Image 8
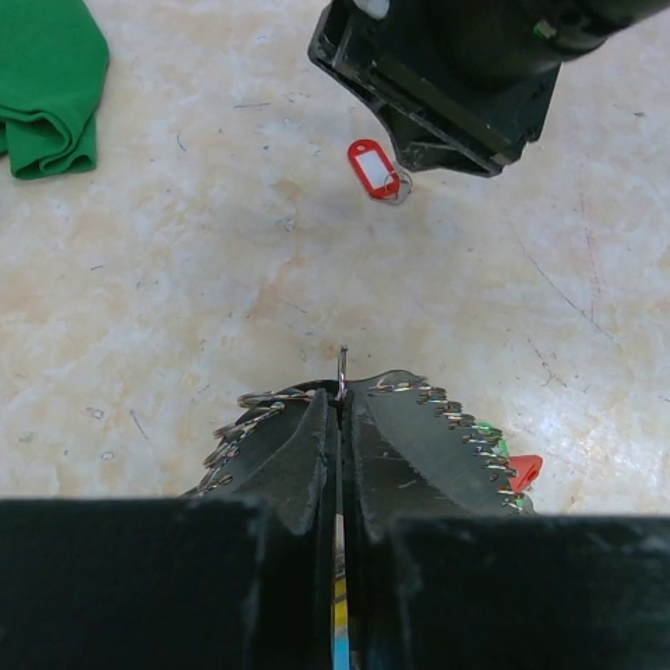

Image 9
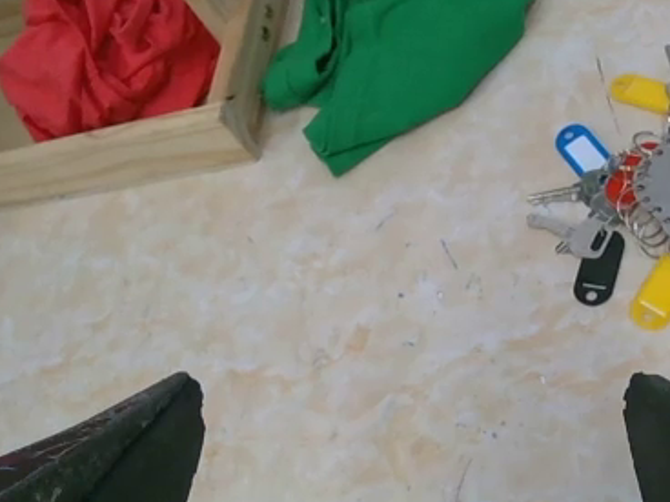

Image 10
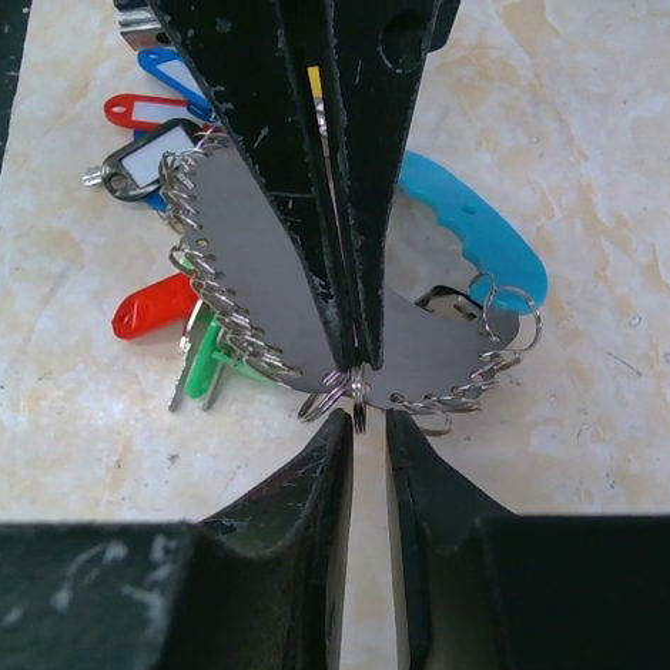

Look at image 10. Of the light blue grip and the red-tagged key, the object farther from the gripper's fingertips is the red-tagged key.
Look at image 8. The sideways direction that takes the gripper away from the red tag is left.
